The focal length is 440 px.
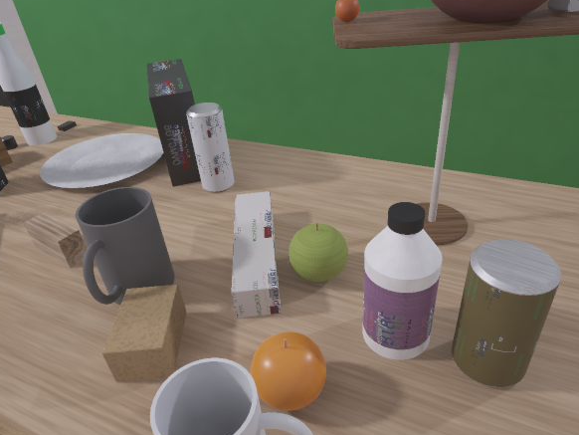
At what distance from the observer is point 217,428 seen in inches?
14.14

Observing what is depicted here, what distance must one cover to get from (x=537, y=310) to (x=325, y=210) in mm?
353

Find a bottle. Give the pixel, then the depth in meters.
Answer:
(20, 90), 0.874 meters

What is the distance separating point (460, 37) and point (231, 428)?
15.62 inches

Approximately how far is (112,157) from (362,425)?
687 mm

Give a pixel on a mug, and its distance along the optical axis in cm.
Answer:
(216, 414), 34.9 cm

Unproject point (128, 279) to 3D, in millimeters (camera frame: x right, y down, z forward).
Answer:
(-179, 69, 489)

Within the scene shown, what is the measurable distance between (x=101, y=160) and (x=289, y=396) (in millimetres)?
652

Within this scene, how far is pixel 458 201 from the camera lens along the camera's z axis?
639 mm

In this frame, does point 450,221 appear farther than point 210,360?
Yes

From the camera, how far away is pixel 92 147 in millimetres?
881

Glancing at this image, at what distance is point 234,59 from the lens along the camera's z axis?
1075 mm

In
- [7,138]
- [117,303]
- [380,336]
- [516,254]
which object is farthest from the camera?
[7,138]

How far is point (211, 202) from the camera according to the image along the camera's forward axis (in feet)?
2.26

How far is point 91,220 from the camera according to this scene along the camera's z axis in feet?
1.64

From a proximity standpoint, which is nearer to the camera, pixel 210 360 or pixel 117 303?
pixel 210 360

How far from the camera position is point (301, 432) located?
0.29 metres

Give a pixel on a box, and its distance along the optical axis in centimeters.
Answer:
(146, 333), 41.6 centimeters

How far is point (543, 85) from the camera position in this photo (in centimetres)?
81.1

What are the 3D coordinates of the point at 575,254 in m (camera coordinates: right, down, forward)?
(0.346, 0.045, 0.526)
